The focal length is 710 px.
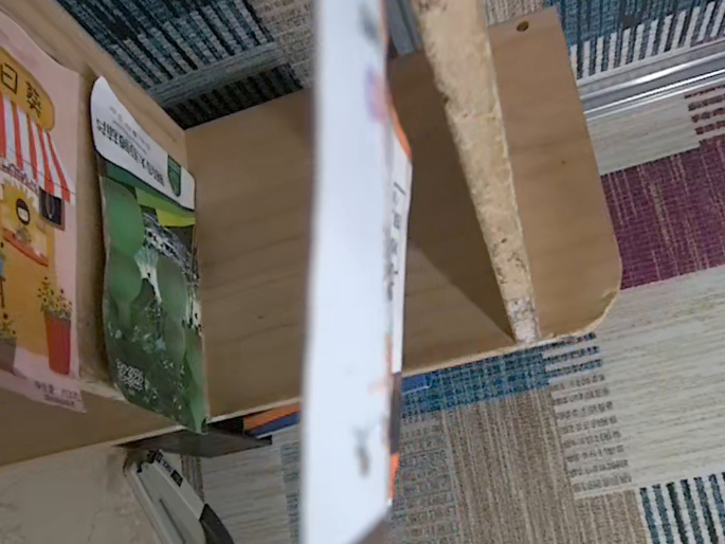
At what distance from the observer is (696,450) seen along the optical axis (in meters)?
0.721

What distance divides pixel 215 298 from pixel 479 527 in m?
0.440

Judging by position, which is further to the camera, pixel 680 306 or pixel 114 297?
pixel 680 306

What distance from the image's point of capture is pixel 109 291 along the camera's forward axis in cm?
37.3

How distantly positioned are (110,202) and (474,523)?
1.781 ft

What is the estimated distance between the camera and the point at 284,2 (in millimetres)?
654

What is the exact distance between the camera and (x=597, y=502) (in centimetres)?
73.5

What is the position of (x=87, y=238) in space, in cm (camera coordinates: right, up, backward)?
(-14.0, 1.4, -36.8)

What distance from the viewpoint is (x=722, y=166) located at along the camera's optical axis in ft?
2.626

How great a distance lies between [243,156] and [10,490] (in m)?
0.315

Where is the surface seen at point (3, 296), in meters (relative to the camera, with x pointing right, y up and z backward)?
(-0.148, -0.011, -0.294)

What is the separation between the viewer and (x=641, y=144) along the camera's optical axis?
83.5cm

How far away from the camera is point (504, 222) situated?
25.8 centimetres

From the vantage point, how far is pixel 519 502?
29.85 inches

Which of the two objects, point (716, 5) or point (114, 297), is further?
point (716, 5)

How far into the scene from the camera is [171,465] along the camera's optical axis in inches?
28.61

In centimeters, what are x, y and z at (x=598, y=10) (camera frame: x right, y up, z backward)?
(23.1, 23.6, -72.2)

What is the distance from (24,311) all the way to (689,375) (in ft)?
2.184

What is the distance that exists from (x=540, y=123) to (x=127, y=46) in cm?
41.0

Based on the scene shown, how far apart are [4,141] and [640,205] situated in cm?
68.4
